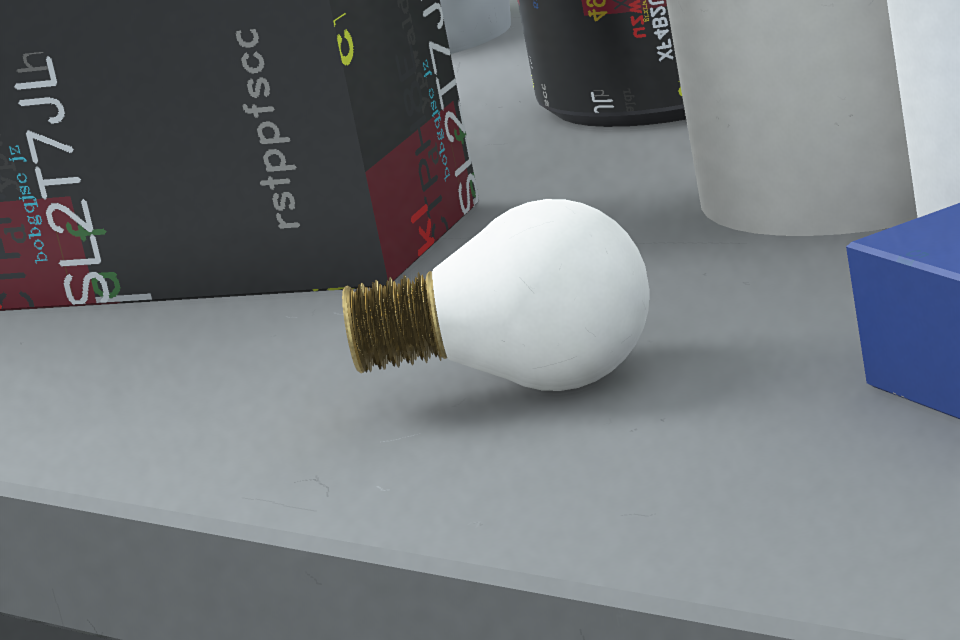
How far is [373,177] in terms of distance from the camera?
558mm

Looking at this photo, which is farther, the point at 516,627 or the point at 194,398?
the point at 194,398

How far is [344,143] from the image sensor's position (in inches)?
21.78

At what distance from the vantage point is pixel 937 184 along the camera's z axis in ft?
1.623

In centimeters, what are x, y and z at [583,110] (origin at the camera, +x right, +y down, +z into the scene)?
(2.6, -5.2, 65.2)

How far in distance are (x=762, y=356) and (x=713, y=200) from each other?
86 mm

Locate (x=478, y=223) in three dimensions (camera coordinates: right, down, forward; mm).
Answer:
(0, -22, 596)

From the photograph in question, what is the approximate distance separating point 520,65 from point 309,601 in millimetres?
318

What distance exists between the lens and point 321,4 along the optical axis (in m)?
0.543

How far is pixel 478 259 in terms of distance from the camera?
1.545 feet

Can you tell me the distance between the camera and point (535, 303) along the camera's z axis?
18.24 inches

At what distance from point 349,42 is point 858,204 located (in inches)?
4.39

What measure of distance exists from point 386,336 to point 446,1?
29.9cm

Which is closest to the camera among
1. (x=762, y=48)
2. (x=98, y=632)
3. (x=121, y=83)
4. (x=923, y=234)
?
(x=923, y=234)

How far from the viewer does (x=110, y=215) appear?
1.905ft

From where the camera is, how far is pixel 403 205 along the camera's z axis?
57.1 centimetres

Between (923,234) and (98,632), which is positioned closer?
(923,234)
